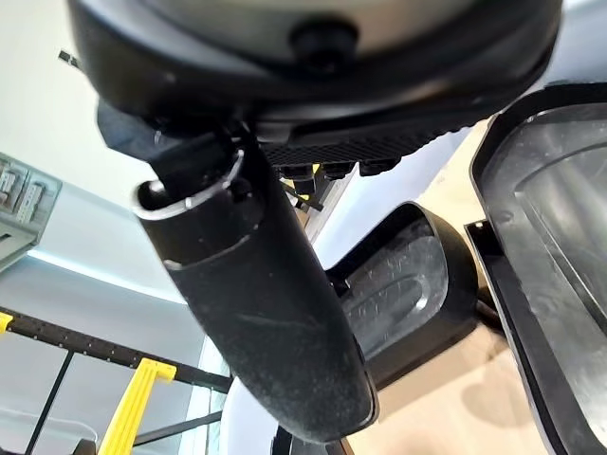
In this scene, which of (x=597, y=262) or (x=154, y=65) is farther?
(x=597, y=262)

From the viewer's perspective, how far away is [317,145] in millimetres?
64

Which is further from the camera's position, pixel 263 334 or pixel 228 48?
pixel 263 334

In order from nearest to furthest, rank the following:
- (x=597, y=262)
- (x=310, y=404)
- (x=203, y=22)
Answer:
(x=203, y=22) → (x=310, y=404) → (x=597, y=262)

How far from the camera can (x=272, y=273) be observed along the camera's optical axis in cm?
6.8

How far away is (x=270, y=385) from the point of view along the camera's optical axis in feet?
0.28

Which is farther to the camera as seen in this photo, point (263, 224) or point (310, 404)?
point (310, 404)

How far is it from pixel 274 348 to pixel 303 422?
3.6 cm

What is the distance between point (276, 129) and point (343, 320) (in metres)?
0.06

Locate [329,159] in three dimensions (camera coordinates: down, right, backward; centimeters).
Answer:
(-2.1, 0.7, -7.6)

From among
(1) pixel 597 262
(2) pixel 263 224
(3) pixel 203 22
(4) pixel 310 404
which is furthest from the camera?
(1) pixel 597 262

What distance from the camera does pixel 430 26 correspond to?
44 millimetres

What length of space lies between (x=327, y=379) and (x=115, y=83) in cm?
8.9

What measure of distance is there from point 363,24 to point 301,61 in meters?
0.01

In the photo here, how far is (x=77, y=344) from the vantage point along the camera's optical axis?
732mm

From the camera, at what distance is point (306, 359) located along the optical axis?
0.08 m

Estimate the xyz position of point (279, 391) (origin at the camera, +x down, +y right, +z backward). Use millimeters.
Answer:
(46, -7, -85)

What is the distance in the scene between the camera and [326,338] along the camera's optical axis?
8.2 cm

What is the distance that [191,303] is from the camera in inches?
2.70

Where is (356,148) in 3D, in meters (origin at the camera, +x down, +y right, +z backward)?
(-0.021, 0.013, -0.068)

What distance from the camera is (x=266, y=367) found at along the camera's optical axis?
8.0cm

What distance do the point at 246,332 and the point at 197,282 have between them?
0.02 meters
